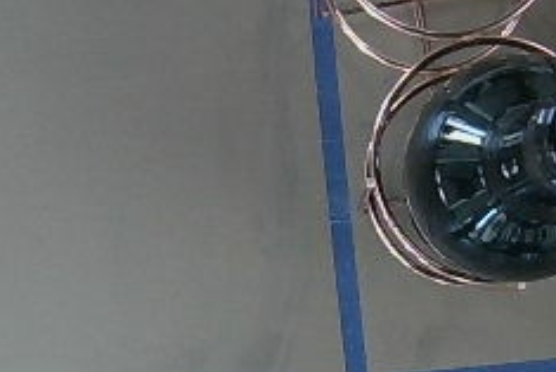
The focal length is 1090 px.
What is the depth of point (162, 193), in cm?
50.1
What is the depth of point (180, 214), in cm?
50.2
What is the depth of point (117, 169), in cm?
50.0
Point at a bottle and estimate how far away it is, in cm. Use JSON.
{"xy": [528, 155], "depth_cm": 27.2}
